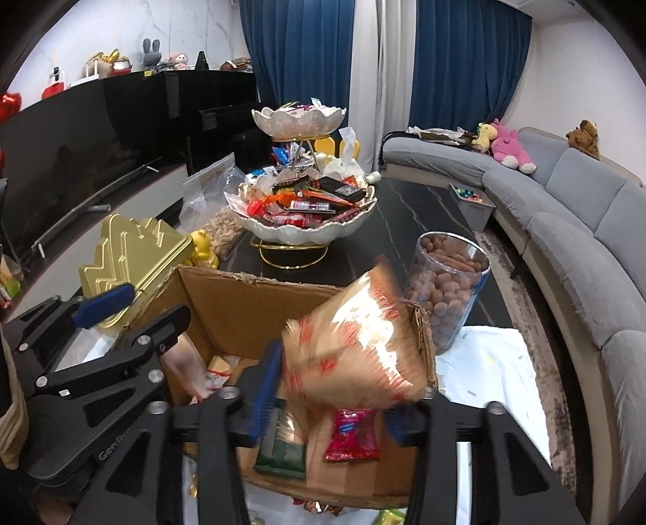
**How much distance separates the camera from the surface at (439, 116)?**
1.89 m

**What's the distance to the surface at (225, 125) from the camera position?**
1.48 m

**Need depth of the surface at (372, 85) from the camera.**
1.77 m

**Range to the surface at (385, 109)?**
1.97 m

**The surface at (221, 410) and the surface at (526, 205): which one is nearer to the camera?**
The surface at (221, 410)

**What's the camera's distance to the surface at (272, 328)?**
0.24 m

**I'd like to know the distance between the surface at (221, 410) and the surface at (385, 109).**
2.60 m

